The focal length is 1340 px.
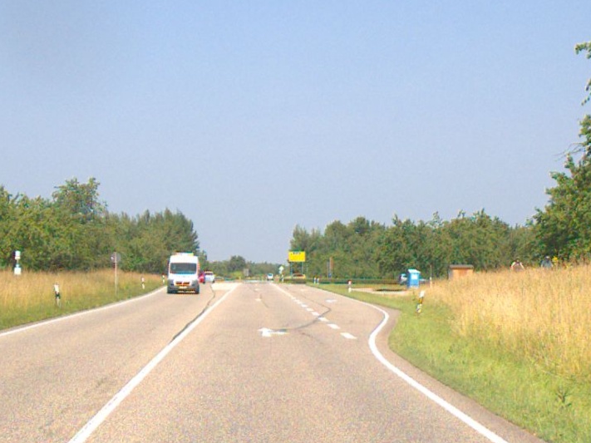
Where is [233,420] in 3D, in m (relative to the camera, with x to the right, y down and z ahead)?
(-0.65, 1.99, 13.98)

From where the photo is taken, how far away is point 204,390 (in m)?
17.4

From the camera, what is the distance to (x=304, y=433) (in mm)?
12796

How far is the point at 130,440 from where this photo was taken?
12.1 meters

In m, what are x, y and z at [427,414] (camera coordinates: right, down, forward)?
(1.47, 2.05, 14.91)

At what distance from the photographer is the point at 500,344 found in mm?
26825

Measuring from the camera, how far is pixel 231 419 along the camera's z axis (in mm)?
14095

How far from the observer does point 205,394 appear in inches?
659

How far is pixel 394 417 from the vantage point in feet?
47.5

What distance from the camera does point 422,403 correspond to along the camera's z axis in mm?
16106

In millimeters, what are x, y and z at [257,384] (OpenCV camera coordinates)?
(-519, 2119, 18278)

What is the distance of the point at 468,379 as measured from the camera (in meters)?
18.5
